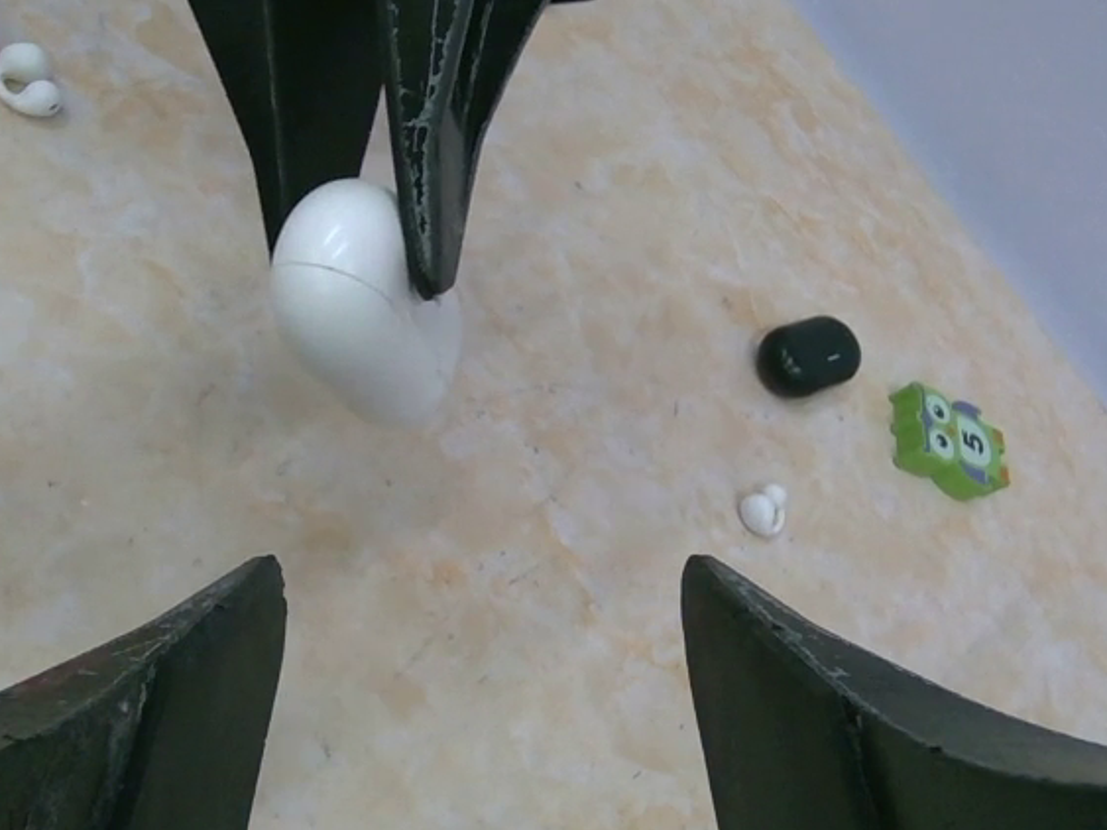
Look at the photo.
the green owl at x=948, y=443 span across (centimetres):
7.3
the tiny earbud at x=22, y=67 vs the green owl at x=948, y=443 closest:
tiny earbud
